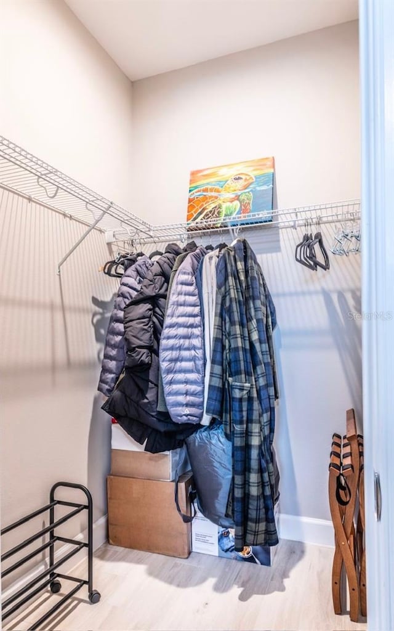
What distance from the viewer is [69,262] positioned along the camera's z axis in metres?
1.83

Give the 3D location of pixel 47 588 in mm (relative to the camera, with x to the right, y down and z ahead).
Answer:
(-656, 1192, 1606)

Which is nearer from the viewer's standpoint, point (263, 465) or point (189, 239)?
point (263, 465)

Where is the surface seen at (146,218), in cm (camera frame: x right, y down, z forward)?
(-33, -63, 238)

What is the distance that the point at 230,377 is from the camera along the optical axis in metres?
1.61

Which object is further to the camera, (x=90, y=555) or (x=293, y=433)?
(x=293, y=433)

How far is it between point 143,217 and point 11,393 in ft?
4.50

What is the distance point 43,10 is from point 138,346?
1609mm

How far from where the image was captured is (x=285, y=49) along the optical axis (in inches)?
83.3

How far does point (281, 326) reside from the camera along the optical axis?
2061 mm

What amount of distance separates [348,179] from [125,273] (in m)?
1.28

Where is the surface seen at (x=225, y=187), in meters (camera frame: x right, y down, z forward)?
(0.16, -0.73, 2.11)

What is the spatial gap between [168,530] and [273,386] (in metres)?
0.90

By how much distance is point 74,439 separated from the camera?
1812 millimetres

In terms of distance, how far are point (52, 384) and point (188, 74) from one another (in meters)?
2.04

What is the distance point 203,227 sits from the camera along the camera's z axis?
2.11m

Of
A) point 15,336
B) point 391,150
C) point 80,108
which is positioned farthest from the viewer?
point 80,108

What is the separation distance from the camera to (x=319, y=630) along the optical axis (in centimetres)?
138

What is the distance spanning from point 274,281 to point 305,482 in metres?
1.11

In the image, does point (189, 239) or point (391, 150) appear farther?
point (189, 239)

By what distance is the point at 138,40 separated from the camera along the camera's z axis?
82.7 inches

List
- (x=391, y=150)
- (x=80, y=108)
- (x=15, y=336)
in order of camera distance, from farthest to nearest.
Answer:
(x=80, y=108) → (x=15, y=336) → (x=391, y=150)

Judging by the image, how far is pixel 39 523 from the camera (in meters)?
1.59
